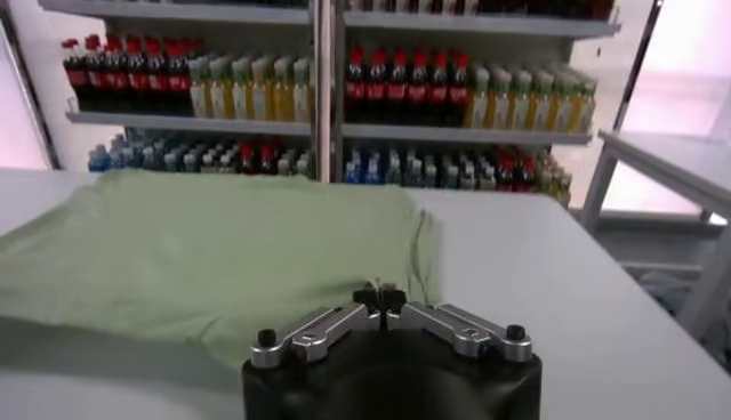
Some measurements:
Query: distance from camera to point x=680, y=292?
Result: 51.9 inches
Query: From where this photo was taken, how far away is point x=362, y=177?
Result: 57.0 inches
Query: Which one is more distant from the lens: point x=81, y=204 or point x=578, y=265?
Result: point x=81, y=204
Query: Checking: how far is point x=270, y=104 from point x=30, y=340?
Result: 43.8 inches
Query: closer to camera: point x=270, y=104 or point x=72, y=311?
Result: point x=72, y=311
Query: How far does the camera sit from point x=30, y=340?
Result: 13.6 inches
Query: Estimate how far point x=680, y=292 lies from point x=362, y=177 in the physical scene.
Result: 47.2 inches
